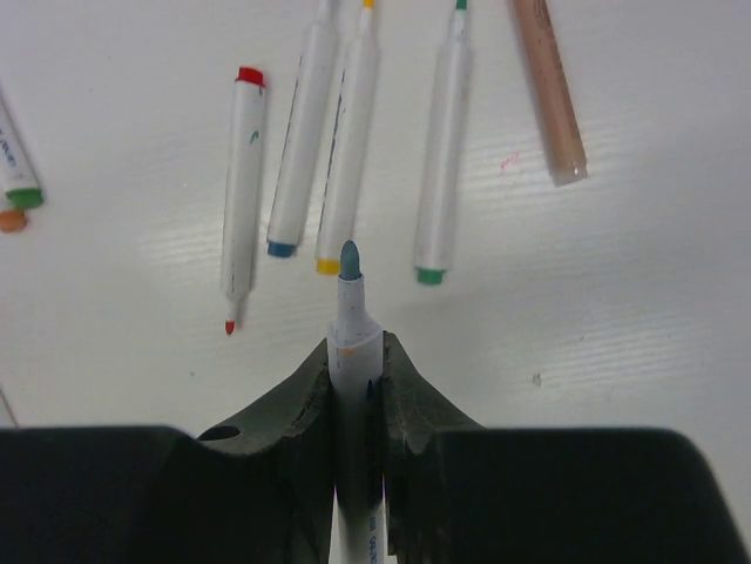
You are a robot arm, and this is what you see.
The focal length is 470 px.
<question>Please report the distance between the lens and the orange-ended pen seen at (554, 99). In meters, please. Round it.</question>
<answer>About 0.17 meters.</answer>
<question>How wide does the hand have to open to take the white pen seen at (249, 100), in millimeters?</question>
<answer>Maybe 13 millimeters.</answer>
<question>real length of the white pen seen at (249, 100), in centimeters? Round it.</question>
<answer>Roughly 11 centimeters at its longest.</answer>
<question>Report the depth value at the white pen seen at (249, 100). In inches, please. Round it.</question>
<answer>The camera is 7 inches from the white pen seen at (249, 100).</answer>
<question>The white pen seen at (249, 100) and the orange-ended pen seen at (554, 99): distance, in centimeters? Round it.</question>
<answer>I get 12 centimeters.</answer>
